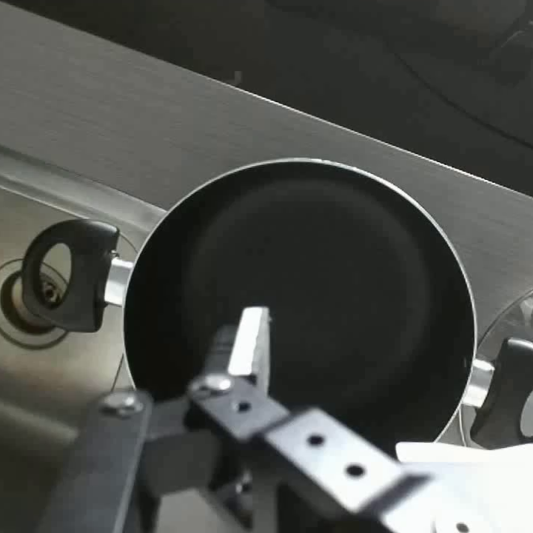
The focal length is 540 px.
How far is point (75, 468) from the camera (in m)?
0.090
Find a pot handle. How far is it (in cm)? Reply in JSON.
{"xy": [89, 235], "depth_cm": 37.9}
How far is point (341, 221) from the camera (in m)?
0.446
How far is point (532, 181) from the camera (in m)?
1.207
